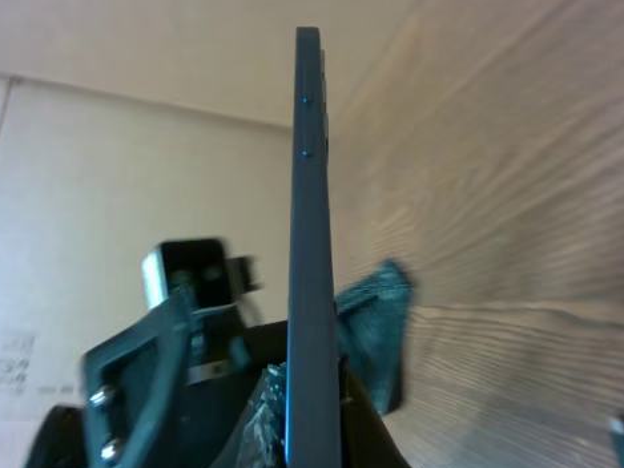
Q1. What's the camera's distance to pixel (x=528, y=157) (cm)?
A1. 31.9 centimeters

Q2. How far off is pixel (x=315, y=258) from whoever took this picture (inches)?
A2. 3.4 inches

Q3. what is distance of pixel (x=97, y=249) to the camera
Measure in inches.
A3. 35.1 inches

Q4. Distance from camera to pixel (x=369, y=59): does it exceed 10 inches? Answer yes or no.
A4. yes

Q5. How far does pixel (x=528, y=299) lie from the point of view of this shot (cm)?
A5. 30.7 centimeters

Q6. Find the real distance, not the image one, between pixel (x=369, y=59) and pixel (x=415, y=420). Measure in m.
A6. 0.517 meters

